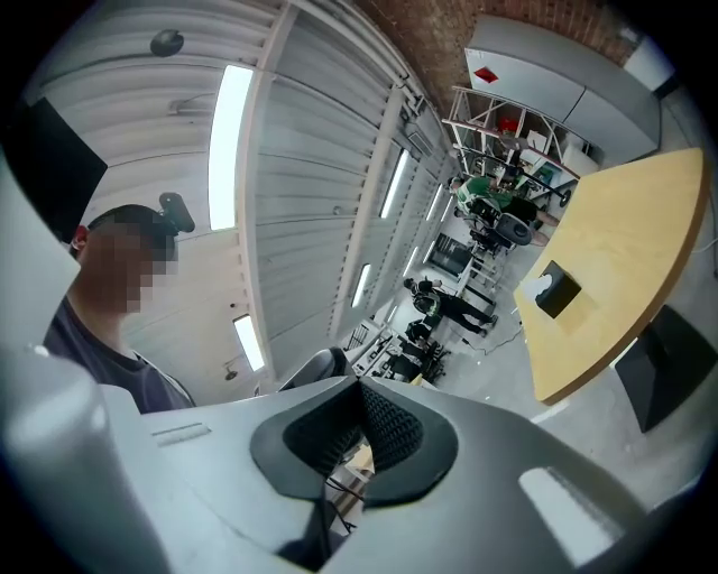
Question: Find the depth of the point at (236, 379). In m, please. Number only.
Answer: 2.46

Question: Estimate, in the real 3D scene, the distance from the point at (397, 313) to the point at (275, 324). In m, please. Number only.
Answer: 3.36

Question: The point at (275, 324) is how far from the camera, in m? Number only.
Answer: 2.67

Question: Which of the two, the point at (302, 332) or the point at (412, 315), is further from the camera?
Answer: point at (412, 315)

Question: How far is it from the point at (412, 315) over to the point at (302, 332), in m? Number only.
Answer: 2.95

